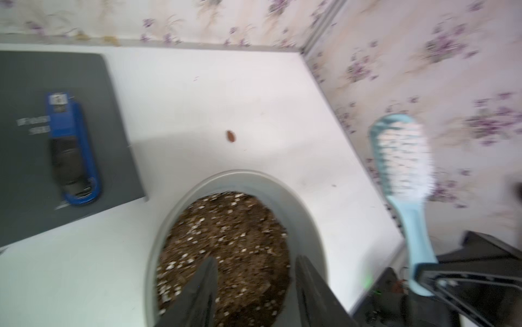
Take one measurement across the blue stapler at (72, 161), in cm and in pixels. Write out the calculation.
Physical span: about 14.9 cm
Edge pixels: (54, 92), (83, 204)
Apparent span = sqrt((83 - 54)^2 + (204 - 92)^2) = 116 px
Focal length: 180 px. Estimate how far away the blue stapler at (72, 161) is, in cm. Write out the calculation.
Distance from the camera = focal length * physical span / apparent span = 180 * 14.9 / 116 = 23.1 cm
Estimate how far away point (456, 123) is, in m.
0.502
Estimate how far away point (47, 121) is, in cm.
26.5
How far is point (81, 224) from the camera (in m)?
0.271
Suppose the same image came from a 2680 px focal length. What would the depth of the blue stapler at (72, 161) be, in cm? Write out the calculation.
Distance from the camera = focal length * physical span / apparent span = 2680 * 14.9 / 116 = 344.2 cm
